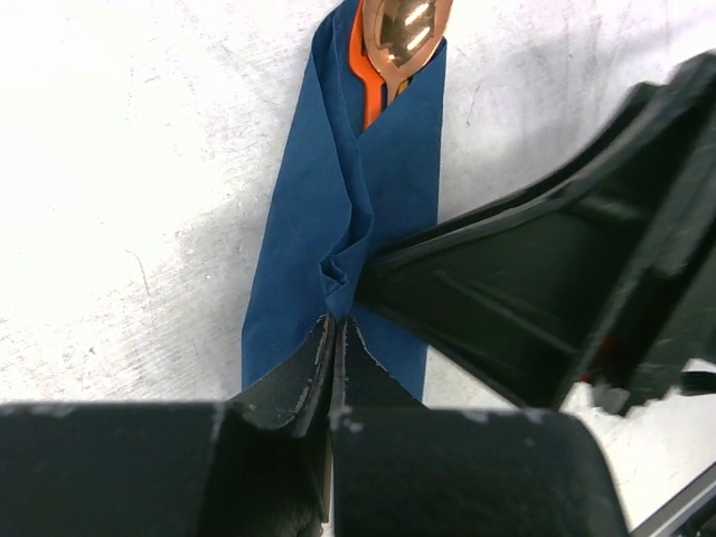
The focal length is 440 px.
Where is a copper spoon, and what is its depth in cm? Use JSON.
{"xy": [404, 30], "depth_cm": 19.0}
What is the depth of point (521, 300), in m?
0.135
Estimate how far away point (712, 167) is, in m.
0.105
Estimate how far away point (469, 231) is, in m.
0.139
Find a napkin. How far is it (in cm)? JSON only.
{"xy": [354, 190], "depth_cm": 18.7}
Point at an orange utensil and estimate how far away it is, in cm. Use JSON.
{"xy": [359, 60], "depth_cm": 19.3}
